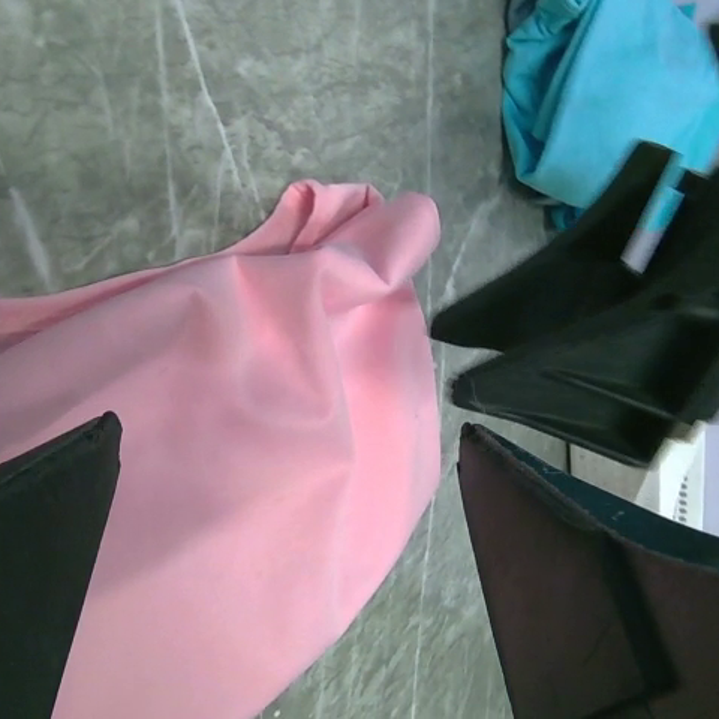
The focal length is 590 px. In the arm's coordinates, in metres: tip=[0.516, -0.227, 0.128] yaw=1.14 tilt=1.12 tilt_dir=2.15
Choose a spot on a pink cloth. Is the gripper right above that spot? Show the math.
Pink cloth: pixel (261, 367)
Spot straight below the gripper: (121, 409)
Error right in the picture ≈ 0.054 m
Error up in the picture ≈ 0.015 m
Picture right, in the arm's axes = (cos(yaw), sin(yaw)) = (cos(1.14), sin(1.14)) = (0.418, 0.909)
Picture up, in the arm's axes = (-sin(yaw), cos(yaw)) = (-0.909, 0.418)
Move = error right × picture right + error up × picture up = 0.054 × (0.418, 0.909) + 0.015 × (-0.909, 0.418) = (0.009, 0.055) m
Goal = tip + move = (0.516, -0.227) + (0.009, 0.055) = (0.525, -0.172) m
Length of the move = √(0.009² + 0.055²) = 0.056 m
Lined up (within 0.02 m)? 0.056 ≥ 0.02, so no
